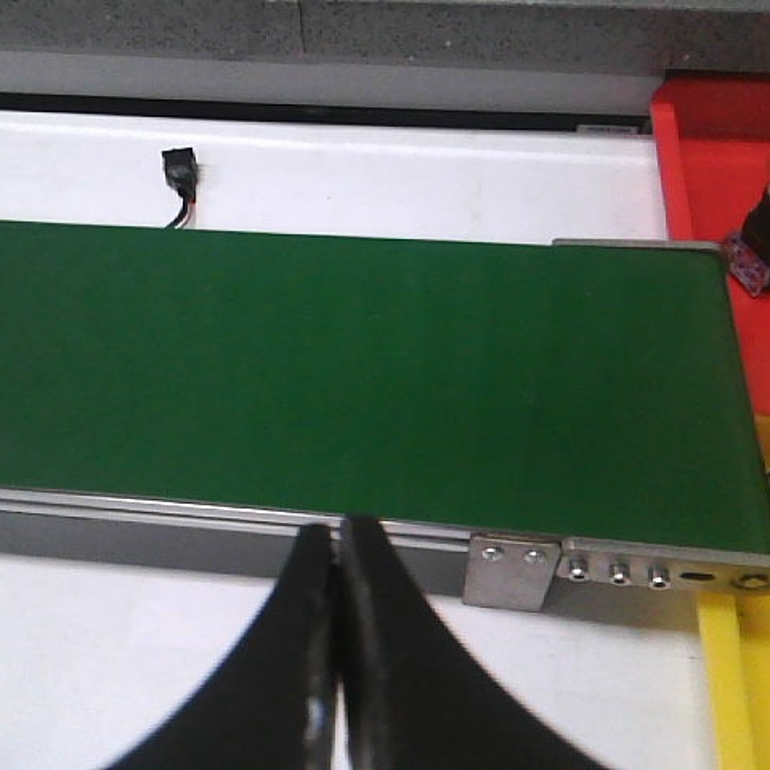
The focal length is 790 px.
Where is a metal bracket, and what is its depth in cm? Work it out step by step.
Location: (509, 573)
Endpoints: (467, 567), (552, 576)
Size in pixels = √((552 - 467)² + (576 - 567)²) = 85 px
Actual size ≈ 3.2 cm
Depth = focal length · actual size / size in pixels = 790 · 3.2 / 85 = 29.7 cm
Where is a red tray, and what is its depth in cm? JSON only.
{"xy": [719, 127], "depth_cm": 50.3}
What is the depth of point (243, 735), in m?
0.064
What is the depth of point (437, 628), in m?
0.083
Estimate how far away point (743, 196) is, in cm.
48.0
